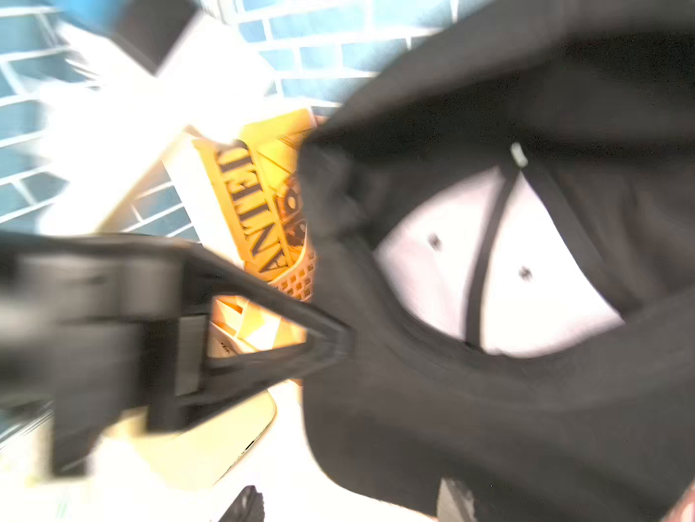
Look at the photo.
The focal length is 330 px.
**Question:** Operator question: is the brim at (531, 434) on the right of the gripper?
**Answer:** yes

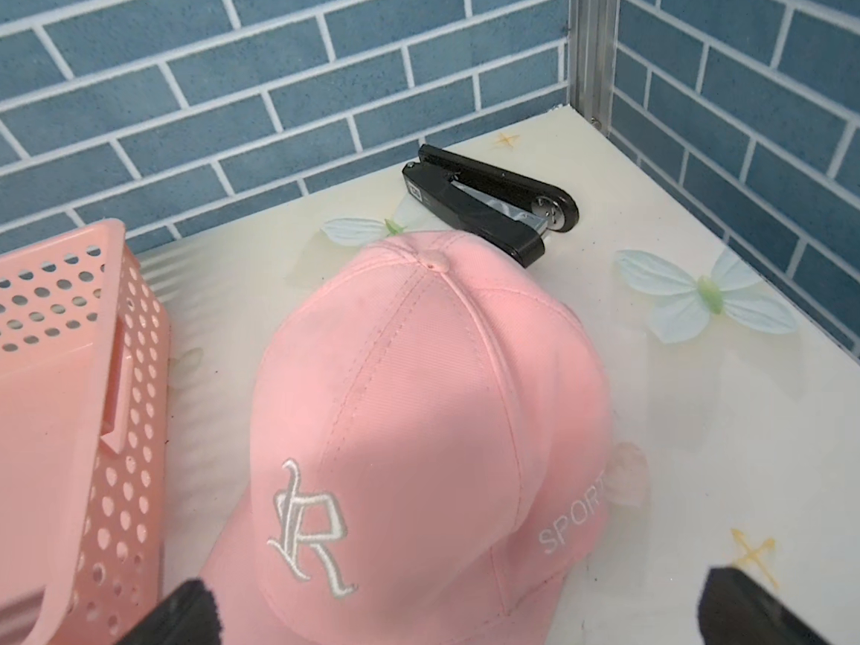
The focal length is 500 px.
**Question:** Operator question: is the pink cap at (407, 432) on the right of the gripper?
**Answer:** no

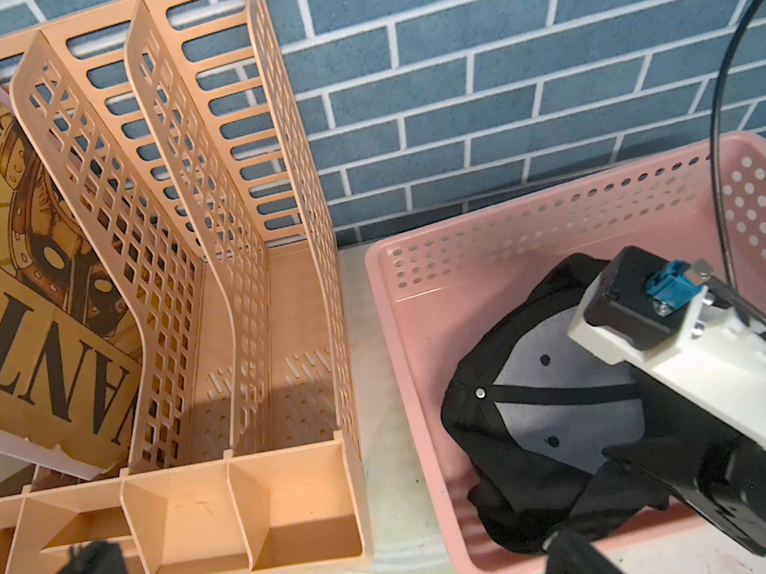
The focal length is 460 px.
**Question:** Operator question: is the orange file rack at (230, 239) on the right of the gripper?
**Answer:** no

